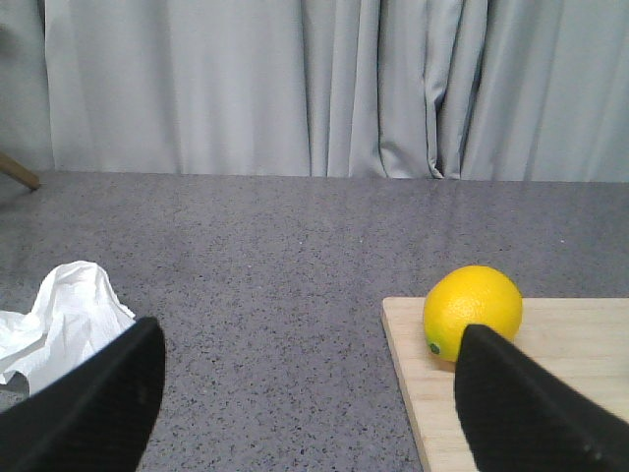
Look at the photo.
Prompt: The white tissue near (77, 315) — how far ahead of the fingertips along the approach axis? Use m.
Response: approx. 0.249m

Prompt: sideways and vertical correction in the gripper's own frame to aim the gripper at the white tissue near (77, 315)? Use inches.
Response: left by 7.4in, down by 5.6in

